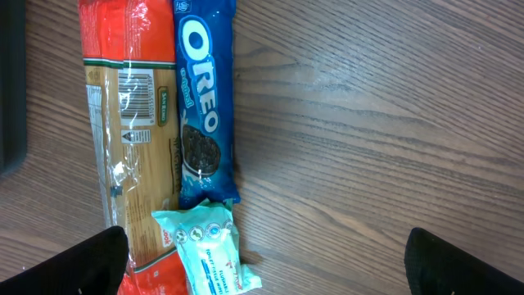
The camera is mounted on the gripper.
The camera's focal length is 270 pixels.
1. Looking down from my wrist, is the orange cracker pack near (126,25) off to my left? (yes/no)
Yes.
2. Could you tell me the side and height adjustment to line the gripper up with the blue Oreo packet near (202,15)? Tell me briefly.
That's 4.5 cm to the left and 7.4 cm up.
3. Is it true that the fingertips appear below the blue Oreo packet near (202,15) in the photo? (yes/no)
Yes.
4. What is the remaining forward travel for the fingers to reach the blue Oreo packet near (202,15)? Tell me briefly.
Around 15.2 cm forward.
